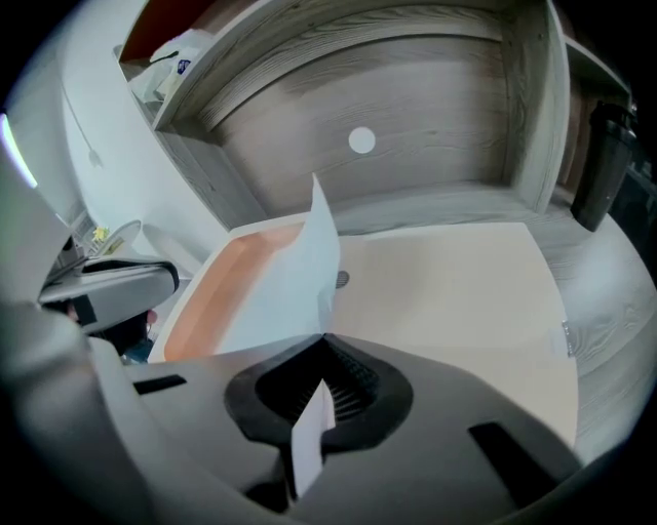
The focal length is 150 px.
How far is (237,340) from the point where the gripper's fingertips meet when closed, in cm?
16.4

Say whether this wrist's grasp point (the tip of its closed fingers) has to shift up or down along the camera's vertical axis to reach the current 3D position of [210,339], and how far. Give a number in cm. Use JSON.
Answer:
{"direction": "down", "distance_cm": 8.0}

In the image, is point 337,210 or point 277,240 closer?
point 277,240

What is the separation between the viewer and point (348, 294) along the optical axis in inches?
7.19

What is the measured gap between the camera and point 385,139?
0.236m

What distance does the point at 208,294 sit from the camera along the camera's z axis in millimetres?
231

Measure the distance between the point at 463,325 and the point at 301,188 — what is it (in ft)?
1.272

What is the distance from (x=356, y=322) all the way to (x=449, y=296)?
0.101 meters

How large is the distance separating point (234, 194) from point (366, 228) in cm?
32.8

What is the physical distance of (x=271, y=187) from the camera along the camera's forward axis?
36.4 centimetres

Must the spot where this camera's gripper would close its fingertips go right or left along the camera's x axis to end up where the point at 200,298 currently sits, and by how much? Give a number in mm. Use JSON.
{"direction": "left", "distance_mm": 207}

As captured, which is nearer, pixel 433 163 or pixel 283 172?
pixel 433 163

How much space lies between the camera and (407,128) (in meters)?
0.209

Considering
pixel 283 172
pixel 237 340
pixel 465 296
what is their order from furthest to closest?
pixel 283 172
pixel 237 340
pixel 465 296

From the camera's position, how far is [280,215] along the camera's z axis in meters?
0.433

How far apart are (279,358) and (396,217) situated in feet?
0.832

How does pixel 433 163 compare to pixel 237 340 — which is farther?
pixel 433 163

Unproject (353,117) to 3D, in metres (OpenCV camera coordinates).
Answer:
(0.047, -0.255, 0.217)

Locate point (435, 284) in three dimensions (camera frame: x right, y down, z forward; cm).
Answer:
(11.8, 2.7, 14.7)

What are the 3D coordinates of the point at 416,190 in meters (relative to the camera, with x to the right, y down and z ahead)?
(0.183, -0.143, 0.278)

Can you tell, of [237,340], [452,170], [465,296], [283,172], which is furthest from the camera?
[283,172]

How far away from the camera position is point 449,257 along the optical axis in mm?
157

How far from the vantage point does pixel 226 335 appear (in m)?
0.204

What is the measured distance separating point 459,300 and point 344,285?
5.13 inches

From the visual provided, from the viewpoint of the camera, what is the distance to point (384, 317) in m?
0.150

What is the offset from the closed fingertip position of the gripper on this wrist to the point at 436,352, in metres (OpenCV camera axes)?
(0.105, 0.030, 0.003)

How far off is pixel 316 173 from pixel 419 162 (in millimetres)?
216
